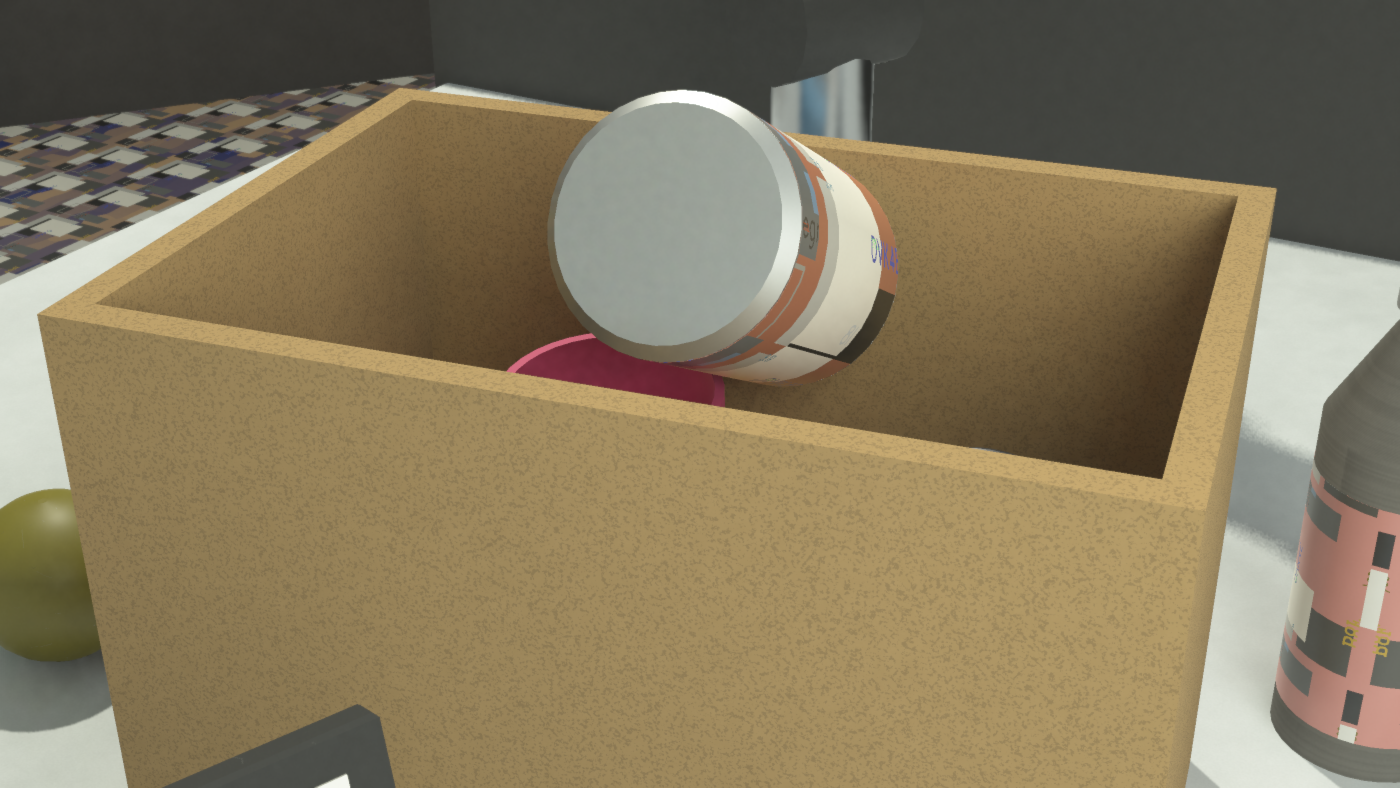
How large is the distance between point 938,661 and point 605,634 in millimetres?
86

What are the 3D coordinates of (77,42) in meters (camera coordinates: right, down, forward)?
(-1.283, -0.725, 3.751)

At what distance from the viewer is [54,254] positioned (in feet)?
10.414

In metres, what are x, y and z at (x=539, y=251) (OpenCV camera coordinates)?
(-0.057, -0.050, 0.643)

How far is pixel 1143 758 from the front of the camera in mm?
421

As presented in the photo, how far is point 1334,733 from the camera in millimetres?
643

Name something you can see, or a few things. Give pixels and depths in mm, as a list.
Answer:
- can (719,244): 483 mm

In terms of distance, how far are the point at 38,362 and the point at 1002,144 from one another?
58.9 cm

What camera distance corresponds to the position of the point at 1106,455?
60.2 centimetres

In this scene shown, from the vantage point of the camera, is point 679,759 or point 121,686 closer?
point 679,759

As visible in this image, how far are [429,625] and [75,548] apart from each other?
25.8 centimetres

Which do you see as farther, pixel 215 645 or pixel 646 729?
pixel 215 645

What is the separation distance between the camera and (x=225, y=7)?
383.6 centimetres

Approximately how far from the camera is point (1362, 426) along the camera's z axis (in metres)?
0.599

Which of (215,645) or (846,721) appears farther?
(215,645)

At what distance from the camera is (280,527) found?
1.583 ft

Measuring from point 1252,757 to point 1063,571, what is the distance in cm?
29.3

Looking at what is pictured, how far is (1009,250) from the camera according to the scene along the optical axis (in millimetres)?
582
